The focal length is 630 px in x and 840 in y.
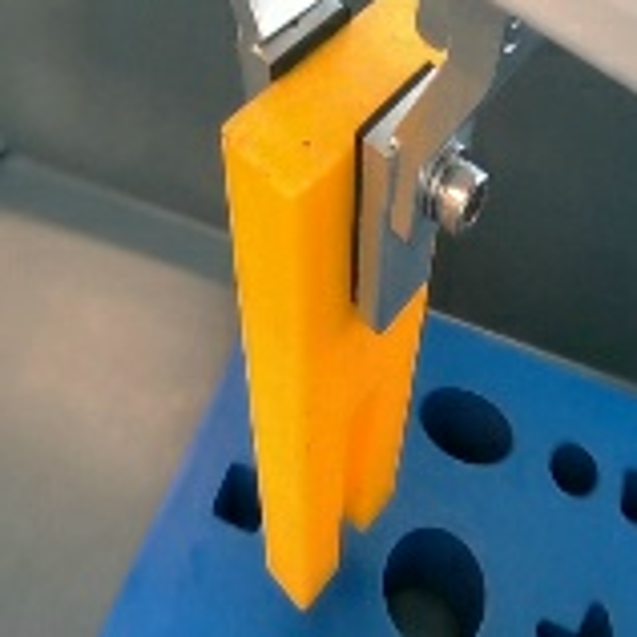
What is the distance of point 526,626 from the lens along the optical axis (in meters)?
0.25

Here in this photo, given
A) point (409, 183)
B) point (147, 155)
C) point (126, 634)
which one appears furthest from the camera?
point (147, 155)

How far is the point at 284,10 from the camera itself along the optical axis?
0.13 meters

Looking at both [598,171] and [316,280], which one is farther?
[598,171]

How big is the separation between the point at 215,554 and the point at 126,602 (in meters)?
0.04

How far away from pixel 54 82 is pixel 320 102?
1.192 feet

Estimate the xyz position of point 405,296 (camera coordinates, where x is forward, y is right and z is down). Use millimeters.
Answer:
(143, 20, -4)

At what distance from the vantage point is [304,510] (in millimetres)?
184

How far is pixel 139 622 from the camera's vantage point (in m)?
0.25

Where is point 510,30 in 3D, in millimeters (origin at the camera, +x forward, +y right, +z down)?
(97, 29, -32)

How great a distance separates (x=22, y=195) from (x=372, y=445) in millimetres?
357

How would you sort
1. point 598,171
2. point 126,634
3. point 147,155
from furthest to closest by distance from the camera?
point 147,155 → point 598,171 → point 126,634

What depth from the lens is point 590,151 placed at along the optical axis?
1.098ft

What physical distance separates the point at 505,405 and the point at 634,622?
0.299ft

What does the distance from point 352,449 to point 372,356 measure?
0.140 ft

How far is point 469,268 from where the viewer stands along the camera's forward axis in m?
0.39

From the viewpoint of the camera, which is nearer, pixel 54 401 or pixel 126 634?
pixel 126 634

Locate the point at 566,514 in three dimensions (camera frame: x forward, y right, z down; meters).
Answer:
(0.278, 0.111, 0.066)

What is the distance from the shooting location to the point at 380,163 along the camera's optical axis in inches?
4.53

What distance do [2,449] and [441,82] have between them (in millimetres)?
325

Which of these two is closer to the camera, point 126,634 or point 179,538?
point 126,634

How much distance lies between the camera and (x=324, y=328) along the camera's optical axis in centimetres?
14.4

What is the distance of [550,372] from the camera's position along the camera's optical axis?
0.32 meters
